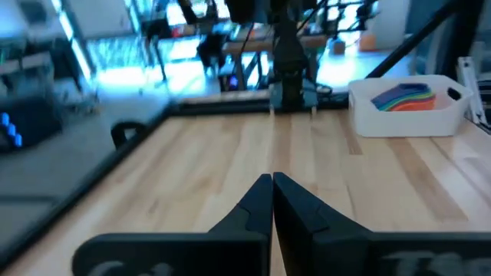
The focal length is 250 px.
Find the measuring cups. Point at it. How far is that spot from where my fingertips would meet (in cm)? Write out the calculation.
Where the fingertips would meet: at (270, 183), depth: about 11.0 cm
Measuring cups: at (403, 98), depth: about 52.8 cm
Forward = object depth - fingertip depth = 52.8 - 11.0 = 41.8 cm
Right of the fingertips: about 32.3 cm
Down from the fingertips: about -10.8 cm
Total distance = sqrt(forward^2 + right^2 + down^2) = sqrt(41.8^2 + 32.3^2 + (-10.8)^2) = 53.9 cm
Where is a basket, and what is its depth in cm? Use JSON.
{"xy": [399, 123], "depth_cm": 49.0}
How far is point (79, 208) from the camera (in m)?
0.43
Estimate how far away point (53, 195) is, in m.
2.08
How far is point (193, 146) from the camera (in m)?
0.58
